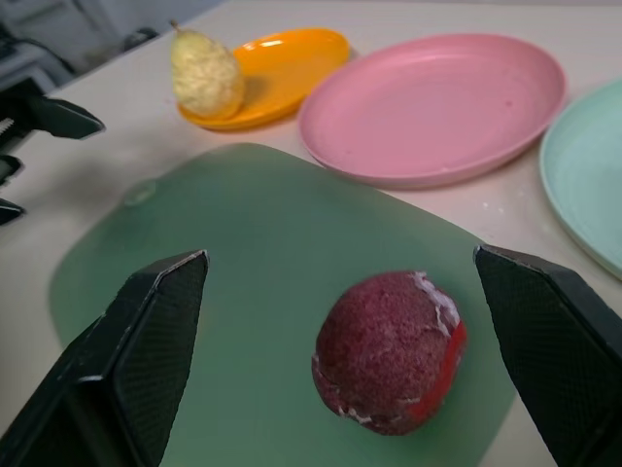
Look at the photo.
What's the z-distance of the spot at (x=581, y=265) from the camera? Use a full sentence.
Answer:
The depth of the spot at (x=581, y=265) is 191 millimetres.
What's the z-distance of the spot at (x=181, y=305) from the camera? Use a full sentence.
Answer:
The depth of the spot at (x=181, y=305) is 80 millimetres.
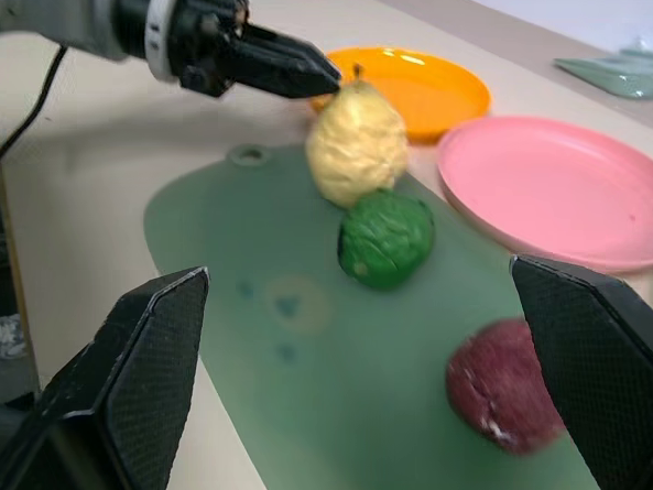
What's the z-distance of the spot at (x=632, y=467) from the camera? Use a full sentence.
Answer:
The depth of the spot at (x=632, y=467) is 63 millimetres.
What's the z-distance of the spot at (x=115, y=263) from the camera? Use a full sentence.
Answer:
The depth of the spot at (x=115, y=263) is 271 millimetres.
